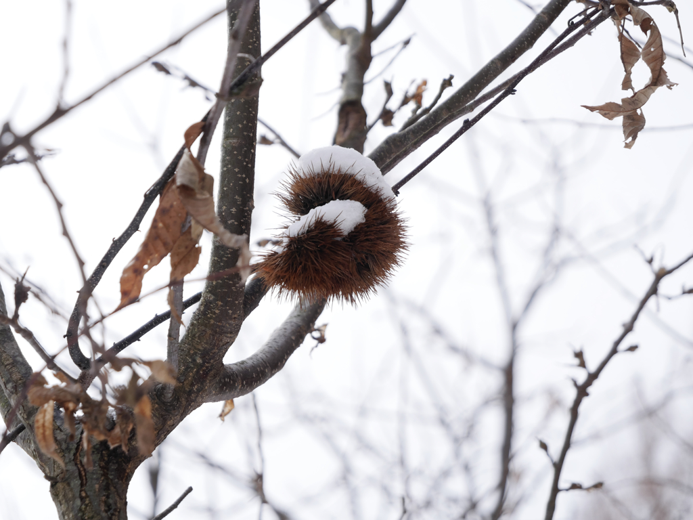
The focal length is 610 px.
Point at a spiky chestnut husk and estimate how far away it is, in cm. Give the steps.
Position in the image: (329, 244)
Opposite edges: (297, 296), (373, 166)
Size in pixels = √((373 - 297)² + (296 - 166)²) = 151 px
Actual size ≈ 8.6 cm
Distance from the camera = focal length · actual size / size in pixels = 610 · 8.6 / 151 = 34.7 cm
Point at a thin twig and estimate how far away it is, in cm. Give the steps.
Position in the image: (109, 258)
Opposite edges: (69, 351), (183, 145)
Size in pixels = √((183 - 69)² + (351 - 145)²) = 235 px
Actual size ≈ 9.9 cm
Distance from the camera = focal length · actual size / size in pixels = 610 · 9.9 / 235 = 25.7 cm
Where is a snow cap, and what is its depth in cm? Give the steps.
Position in the image: (346, 166)
Opposite edges: (304, 153), (394, 193)
Size in pixels = √((394 - 304)² + (193 - 153)²) = 98 px
Actual size ≈ 5.7 cm
Distance from the camera = focal length · actual size / size in pixels = 610 · 5.7 / 98 = 35.5 cm
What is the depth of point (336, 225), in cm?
33.7
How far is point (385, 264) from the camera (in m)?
0.363
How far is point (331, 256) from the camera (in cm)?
33.9
